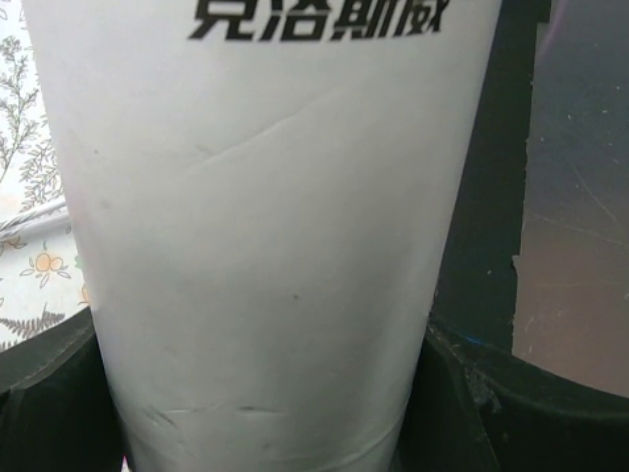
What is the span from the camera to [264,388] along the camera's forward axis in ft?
0.243

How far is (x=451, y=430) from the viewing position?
0.096 m

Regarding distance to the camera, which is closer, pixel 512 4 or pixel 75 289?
pixel 75 289

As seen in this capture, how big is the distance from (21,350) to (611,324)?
36.0 centimetres

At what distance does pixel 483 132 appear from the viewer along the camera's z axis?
0.376 metres

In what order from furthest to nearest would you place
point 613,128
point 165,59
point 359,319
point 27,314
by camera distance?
point 613,128
point 27,314
point 359,319
point 165,59

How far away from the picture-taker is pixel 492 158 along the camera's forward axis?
1.218 ft

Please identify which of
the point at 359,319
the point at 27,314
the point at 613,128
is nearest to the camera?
the point at 359,319

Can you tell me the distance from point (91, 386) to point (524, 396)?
3.06 inches

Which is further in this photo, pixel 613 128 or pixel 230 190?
pixel 613 128

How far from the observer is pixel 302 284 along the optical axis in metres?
0.066

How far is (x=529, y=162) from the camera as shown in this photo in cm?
37.3

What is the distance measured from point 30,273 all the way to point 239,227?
1.119 feet

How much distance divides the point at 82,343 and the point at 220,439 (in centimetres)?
3.6

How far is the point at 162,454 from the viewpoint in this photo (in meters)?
0.086

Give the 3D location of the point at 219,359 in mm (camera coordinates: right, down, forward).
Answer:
(-13, 17, 71)

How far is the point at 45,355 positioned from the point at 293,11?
0.243 ft

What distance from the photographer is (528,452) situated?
2.72 inches

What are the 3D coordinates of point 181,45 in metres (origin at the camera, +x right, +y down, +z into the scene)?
(-0.013, -0.019, 0.050)

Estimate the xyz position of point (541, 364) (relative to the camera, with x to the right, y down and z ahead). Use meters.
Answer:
(0.144, 0.082, 0.343)

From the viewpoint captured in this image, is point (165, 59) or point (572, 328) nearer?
point (165, 59)

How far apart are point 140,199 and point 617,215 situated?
38.1cm

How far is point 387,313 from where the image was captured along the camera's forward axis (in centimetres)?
7.7
